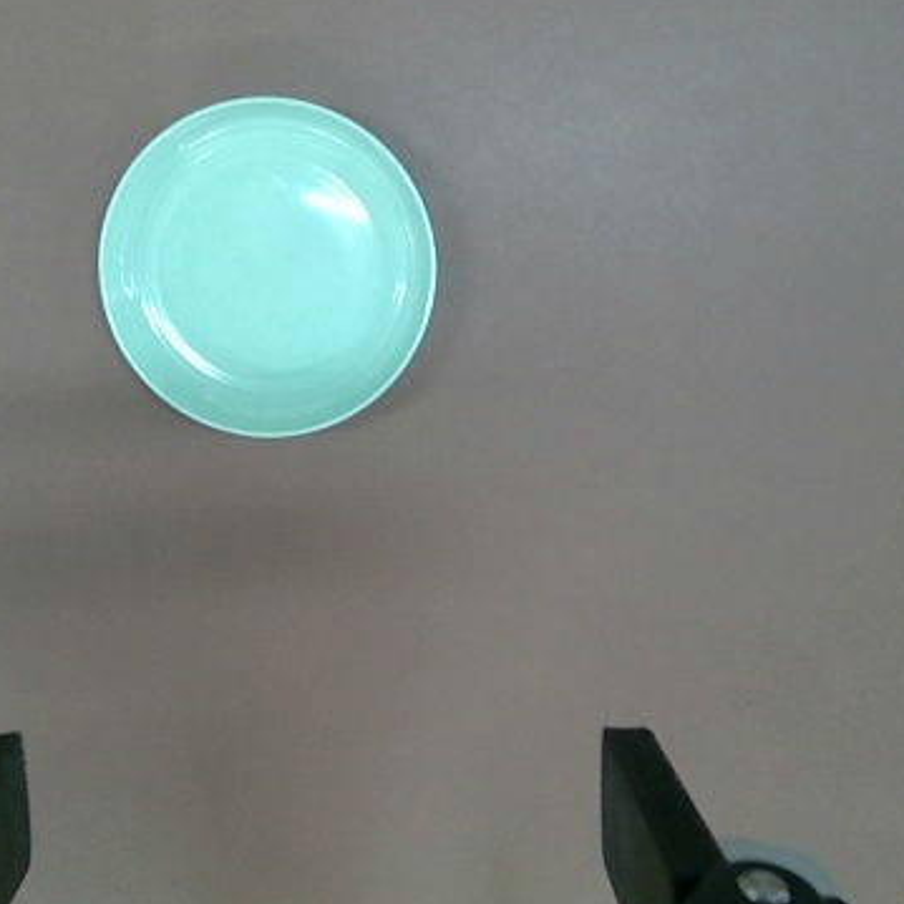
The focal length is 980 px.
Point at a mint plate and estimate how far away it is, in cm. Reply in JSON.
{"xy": [268, 270], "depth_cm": 59.3}
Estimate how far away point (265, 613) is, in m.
0.628
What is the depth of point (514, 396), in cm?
60.2
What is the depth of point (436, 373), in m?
0.602
